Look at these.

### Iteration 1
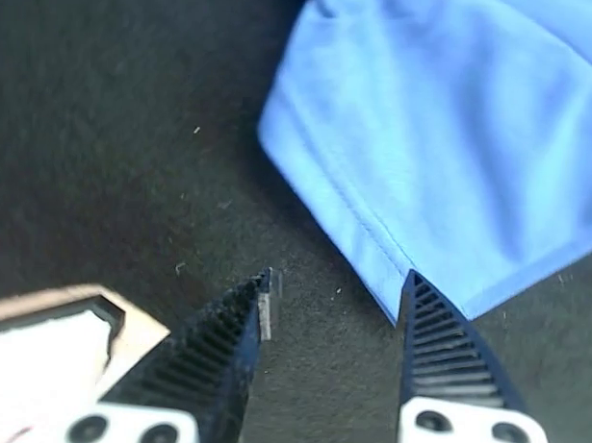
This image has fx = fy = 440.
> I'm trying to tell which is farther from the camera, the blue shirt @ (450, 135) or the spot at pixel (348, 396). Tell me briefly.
Farther: the spot at pixel (348, 396)
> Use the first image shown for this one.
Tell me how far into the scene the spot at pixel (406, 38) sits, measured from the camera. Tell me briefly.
Roughly 5.6 in.

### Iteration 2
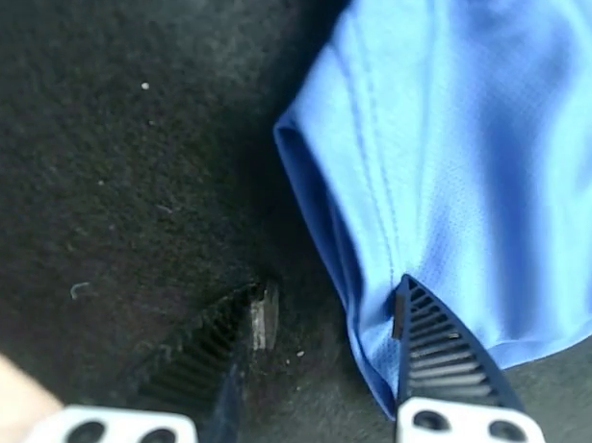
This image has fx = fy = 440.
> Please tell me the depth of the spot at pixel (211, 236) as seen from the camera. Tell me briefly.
About 4.9 in.
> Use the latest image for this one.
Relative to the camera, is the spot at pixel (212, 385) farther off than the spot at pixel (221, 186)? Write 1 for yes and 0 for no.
0

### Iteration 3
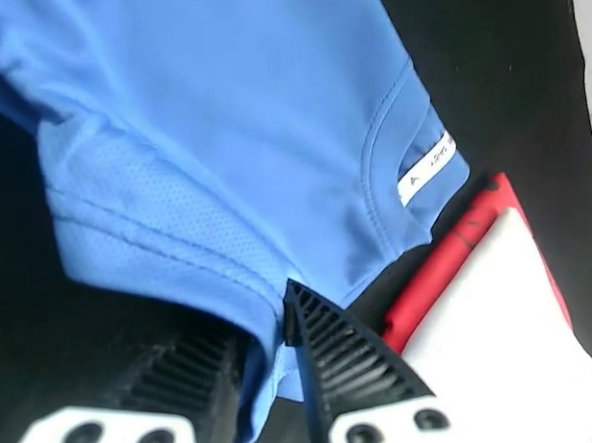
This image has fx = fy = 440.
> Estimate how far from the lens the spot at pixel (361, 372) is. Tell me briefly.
It's 3.6 in away.

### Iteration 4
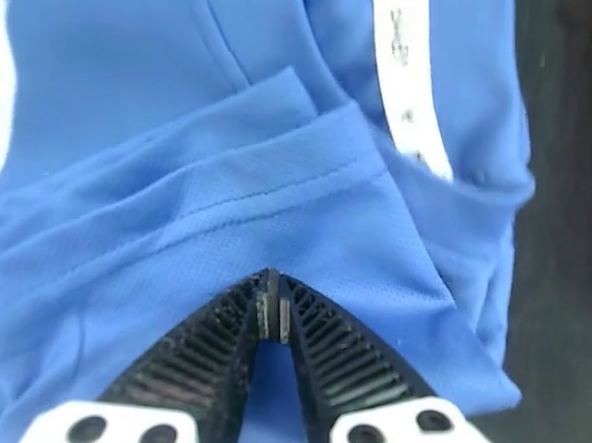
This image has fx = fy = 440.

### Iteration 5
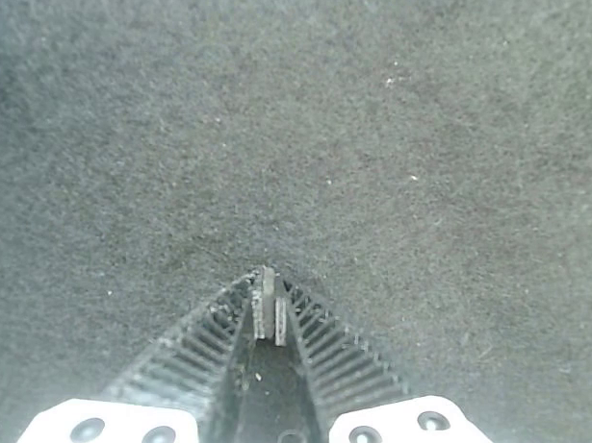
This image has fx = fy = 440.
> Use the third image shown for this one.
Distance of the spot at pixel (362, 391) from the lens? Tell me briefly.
About 3.4 in.
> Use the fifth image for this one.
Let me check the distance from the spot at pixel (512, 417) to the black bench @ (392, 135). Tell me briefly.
They're about 3.7 in apart.
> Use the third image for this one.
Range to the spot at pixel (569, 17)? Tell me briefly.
The camera is 11.6 in from the spot at pixel (569, 17).
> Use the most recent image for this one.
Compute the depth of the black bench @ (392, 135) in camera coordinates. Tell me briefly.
Approximately 4.7 in.
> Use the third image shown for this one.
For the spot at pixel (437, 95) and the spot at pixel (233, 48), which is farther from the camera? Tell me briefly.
The spot at pixel (437, 95) is the more distant one.
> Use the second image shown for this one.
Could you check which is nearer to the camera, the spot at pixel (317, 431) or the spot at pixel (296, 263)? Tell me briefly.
The spot at pixel (296, 263).
